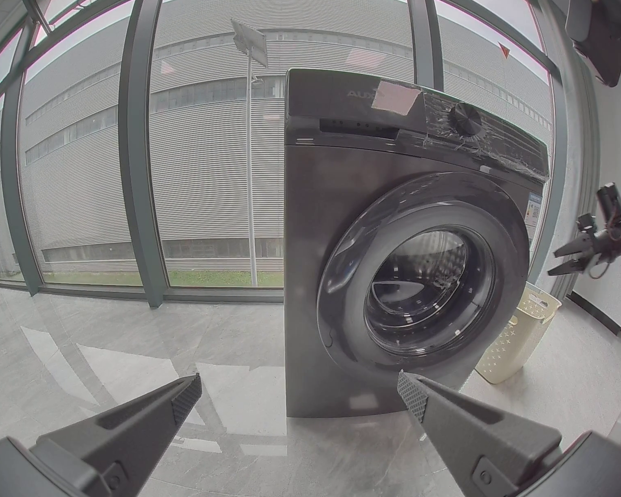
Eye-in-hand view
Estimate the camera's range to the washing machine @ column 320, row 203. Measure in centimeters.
About 33.1 centimeters from the camera.
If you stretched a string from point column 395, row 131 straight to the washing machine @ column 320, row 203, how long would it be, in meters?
I get 0.162 meters.
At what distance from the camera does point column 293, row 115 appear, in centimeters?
Its depth is about 27.5 centimeters.
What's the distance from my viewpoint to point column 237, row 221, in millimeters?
I'd estimate 1085 millimeters.
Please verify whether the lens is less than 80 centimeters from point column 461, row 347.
yes
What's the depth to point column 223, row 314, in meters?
It's about 1.033 meters away.
